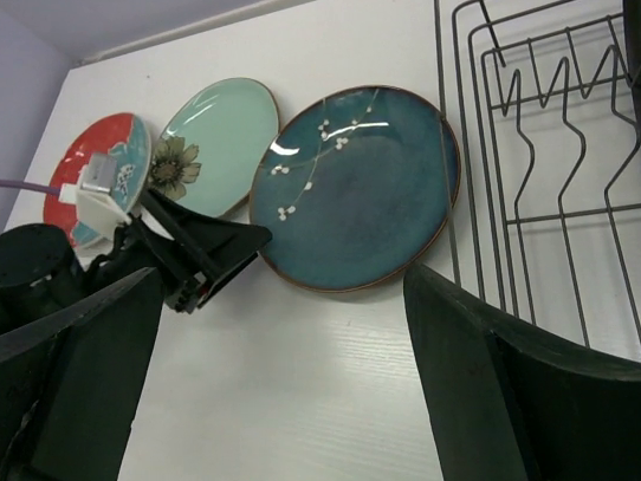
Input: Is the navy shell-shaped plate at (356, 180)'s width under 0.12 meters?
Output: no
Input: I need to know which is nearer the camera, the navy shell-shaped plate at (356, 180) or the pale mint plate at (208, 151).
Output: navy shell-shaped plate
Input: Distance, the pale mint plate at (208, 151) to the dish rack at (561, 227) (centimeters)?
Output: 40.0
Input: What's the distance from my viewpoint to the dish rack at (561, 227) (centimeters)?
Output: 35.7
